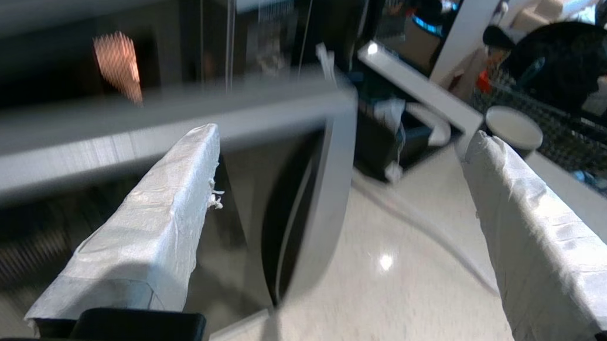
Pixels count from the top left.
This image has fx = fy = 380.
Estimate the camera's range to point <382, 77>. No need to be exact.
approx. 0.70 m
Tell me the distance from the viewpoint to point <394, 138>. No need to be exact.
approx. 0.48 m
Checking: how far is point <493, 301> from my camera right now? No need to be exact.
approx. 0.45 m
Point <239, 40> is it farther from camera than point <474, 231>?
nope
